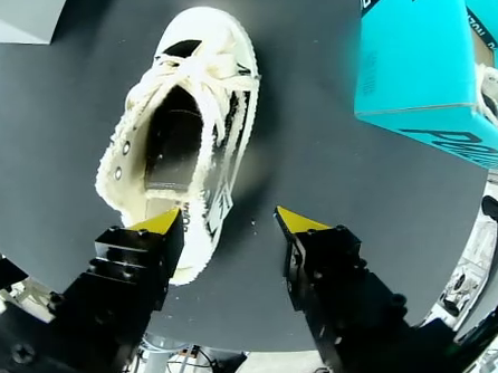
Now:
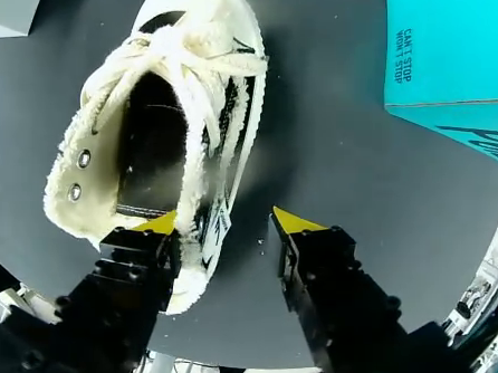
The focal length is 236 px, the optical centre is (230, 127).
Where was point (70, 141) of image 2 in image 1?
[121, 133]
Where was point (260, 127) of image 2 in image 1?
[253, 129]
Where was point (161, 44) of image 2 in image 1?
[187, 67]
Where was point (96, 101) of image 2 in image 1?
[140, 105]
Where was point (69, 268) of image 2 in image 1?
[82, 256]
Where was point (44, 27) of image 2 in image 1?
[66, 38]
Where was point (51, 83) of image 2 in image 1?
[75, 89]
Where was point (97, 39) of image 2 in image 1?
[119, 54]
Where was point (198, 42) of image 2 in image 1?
[213, 69]
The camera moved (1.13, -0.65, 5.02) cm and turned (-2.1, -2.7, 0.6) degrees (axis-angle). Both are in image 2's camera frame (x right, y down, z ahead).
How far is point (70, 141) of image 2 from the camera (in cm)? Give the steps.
In image 1: (121, 133)
Lens distortion: too large to triangulate
Depth by eye ≈ 9.1 cm
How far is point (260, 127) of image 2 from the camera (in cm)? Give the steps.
In image 1: (253, 129)
Lens distortion: small
Corrected for the turn = (253, 129) rotated by (2.1, 2.7, -0.6) degrees = (264, 120)
Disparity in y = 120 - 127 = -7 px, too small to triangulate
Depth by eye ≈ 18.2 cm
